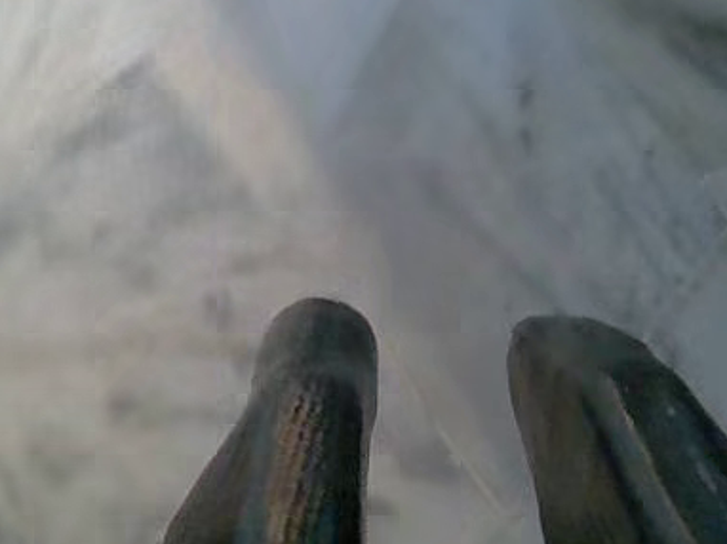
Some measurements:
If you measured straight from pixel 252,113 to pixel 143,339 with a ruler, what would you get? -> 21.2 cm
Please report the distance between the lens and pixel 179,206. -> 64.8 cm
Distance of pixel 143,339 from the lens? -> 63.5 cm
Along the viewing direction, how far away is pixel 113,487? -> 62.4 cm
